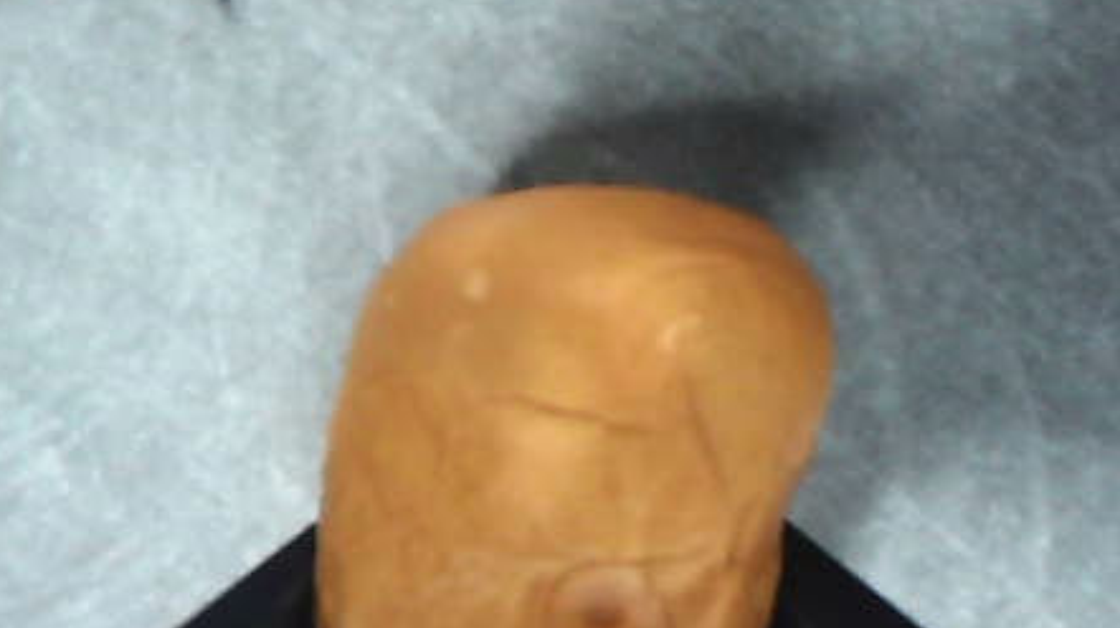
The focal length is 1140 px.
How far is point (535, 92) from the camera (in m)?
0.13
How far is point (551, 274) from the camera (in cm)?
10.1
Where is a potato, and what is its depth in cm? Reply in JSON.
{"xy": [566, 489], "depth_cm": 9.6}
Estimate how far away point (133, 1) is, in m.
0.14
